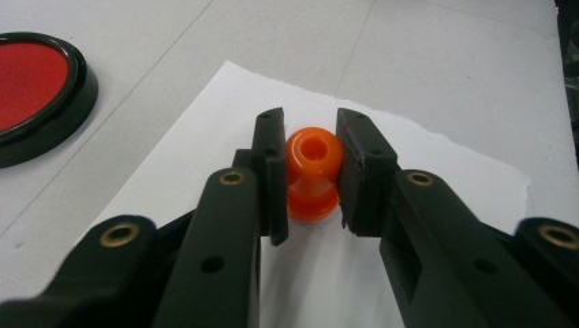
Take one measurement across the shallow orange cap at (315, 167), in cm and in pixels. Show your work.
Physical size: about 3.3 cm
Edge pixels: (315, 127), (315, 220)
Size in the image = 220 - 127 = 93 px
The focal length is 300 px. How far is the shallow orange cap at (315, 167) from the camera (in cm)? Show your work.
Depth = focal length * physical size / size in the image = 300 * 3.3 / 93 = 10.6 cm
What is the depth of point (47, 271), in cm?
9.9
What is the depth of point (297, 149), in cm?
9.4
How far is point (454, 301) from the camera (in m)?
0.049
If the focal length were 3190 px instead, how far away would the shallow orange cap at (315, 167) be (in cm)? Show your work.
Depth = focal length * physical size / size in the image = 3190 * 3.3 / 93 = 113.2 cm
